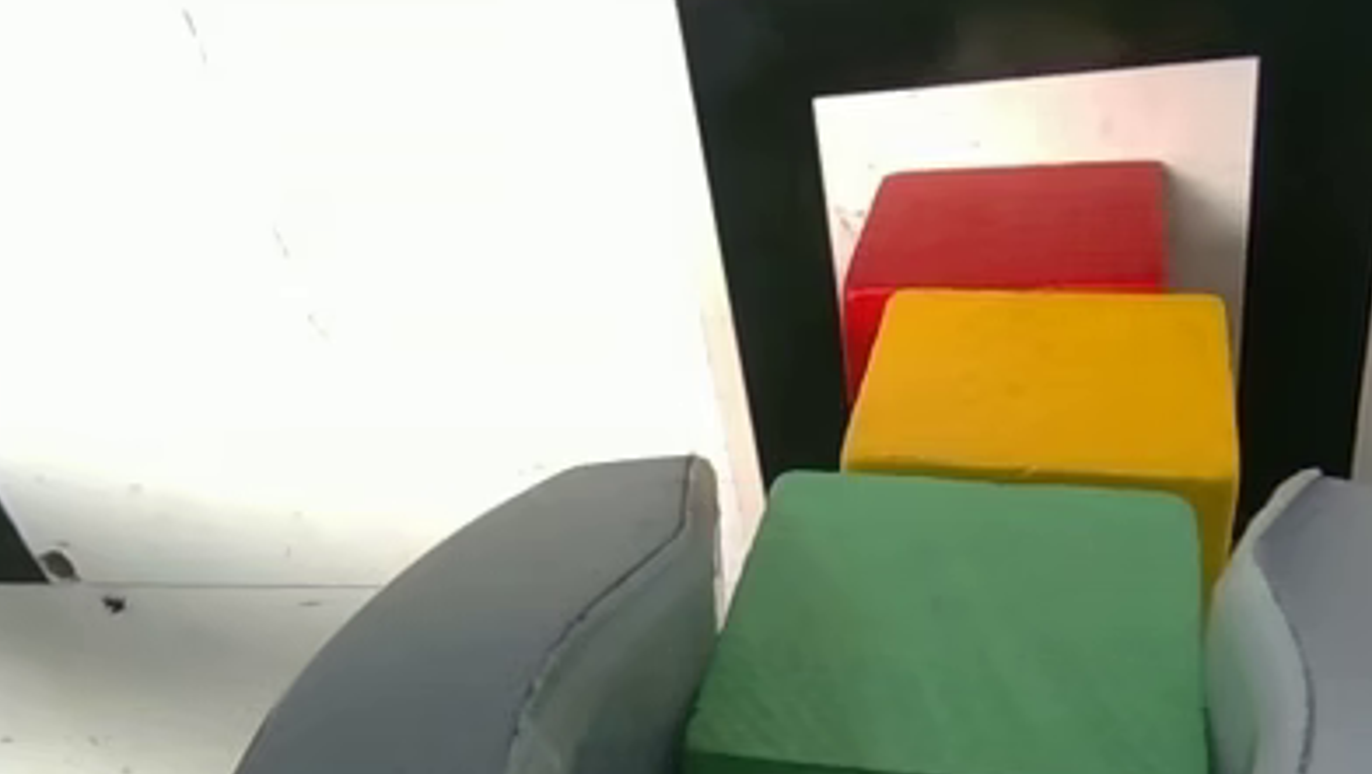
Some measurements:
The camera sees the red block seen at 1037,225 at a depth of 7.2 in.
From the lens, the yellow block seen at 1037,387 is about 5.9 in away.
